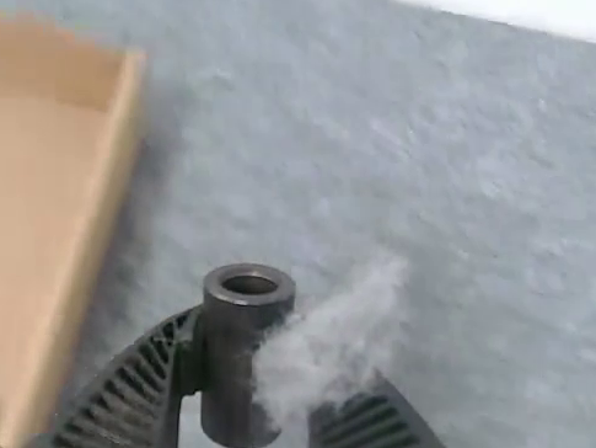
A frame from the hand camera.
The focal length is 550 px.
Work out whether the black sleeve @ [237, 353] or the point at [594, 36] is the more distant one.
the point at [594, 36]
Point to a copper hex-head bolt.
There isn't a copper hex-head bolt in this view.
